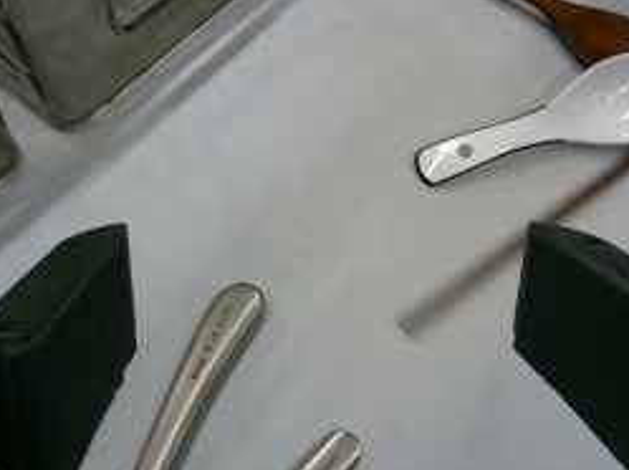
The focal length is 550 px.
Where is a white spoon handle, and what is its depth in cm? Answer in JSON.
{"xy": [450, 157], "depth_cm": 23.2}
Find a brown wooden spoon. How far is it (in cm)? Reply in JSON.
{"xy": [599, 34], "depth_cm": 26.8}
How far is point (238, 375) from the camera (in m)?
0.192
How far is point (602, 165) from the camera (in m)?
0.252
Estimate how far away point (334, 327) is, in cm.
20.3
